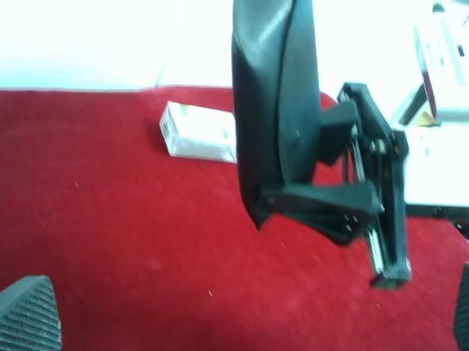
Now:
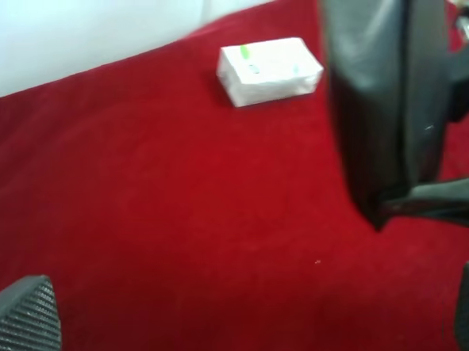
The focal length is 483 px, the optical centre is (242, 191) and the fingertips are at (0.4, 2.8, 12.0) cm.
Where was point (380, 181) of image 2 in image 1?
[263, 173]
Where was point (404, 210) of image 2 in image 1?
[277, 205]
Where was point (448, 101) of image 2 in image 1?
[318, 138]
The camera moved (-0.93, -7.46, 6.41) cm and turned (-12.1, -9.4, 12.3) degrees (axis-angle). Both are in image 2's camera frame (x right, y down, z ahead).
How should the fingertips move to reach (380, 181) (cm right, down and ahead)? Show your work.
Match in image 1: (263, 173)
Lens distortion: small
With the camera's turn undone = (263, 173) rotated by (12.1, 9.4, -12.3) degrees = (329, 54)
Disparity in y = 54 - 181 = -127 px
Pixels from centre = 54 - 191 = -137 px
Depth = (focal length * move down - pixels from centre * move ahead) / disparity = (483 * (-7.46) - (-137) * 6.41) / (-127) = (-3603.18 - (-878.17)) / (-127) = -2725.01 / (-127) = 21.5 cm
Right of the camera = (x - centre x) * depth / focal length = (380 - 242) * 21.5 / 483 = 6.1 cm
Down from the camera = (y - centre y) * depth / focal length = (181 - 191) * 21.5 / 483 = -0.4 cm
From the fingertips = (right, down, depth) - fingertips = (6.1, -0.4, 21.5) - (0.4, 2.8, 12.0) = (5.7, -3.2, 9.5) cm
Between the fingers? no
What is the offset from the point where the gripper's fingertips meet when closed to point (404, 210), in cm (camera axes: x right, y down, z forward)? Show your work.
Match in image 1: (277, 205)
Lens distortion: small
With the camera's turn undone = (277, 205) rotated by (12.1, 9.4, -12.3) degrees = (350, 85)
Disparity in y = 85 - 210 = -125 px
Pixels from centre = 85 - 191 = -106 px
Depth = (focal length * move down - pixels from centre * move ahead) / disparity = (483 * (-7.46) - (-106) * 6.41) / (-125) = (-3603.18 - (-679.46)) / (-125) = -2923.72 / (-125) = 23.4 cm
Right of the camera = (x - centre x) * depth / focal length = (404 - 242) * 23.4 / 483 = 7.8 cm
Down from the camera = (y - centre y) * depth / focal length = (210 - 191) * 23.4 / 483 = 0.9 cm
From the fingertips = (right, down, depth) - fingertips = (7.8, 0.9, 23.4) - (0.4, 2.8, 12.0) = (7.4, -1.9, 11.4) cm
Between the fingers? no
